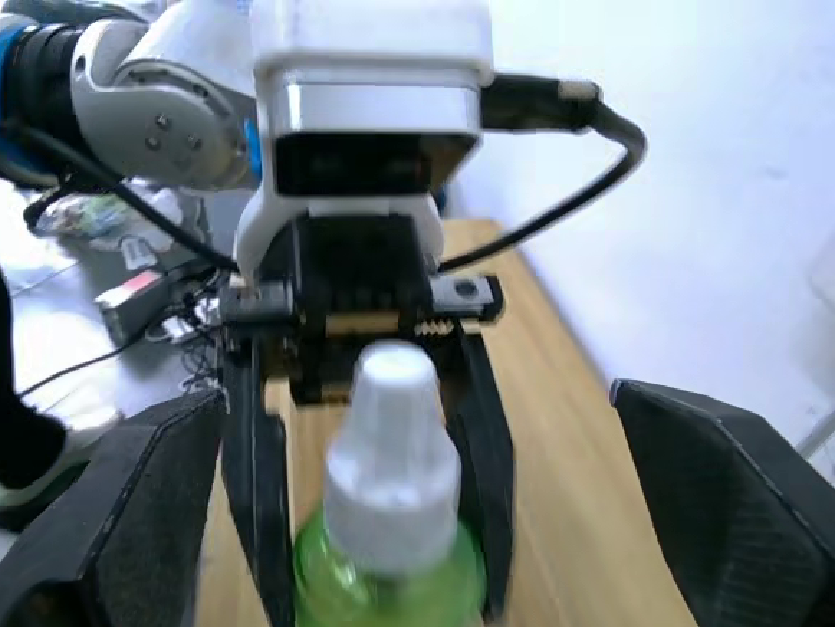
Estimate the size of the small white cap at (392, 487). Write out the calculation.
Physical size ≈ 4.3 cm
Edges: (386, 575), (402, 342)
Size in the image = √((402 - 386)² + (575 - 342)²) = 234 px
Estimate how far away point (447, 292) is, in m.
0.159
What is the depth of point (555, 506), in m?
0.338
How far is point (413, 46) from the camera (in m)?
0.097
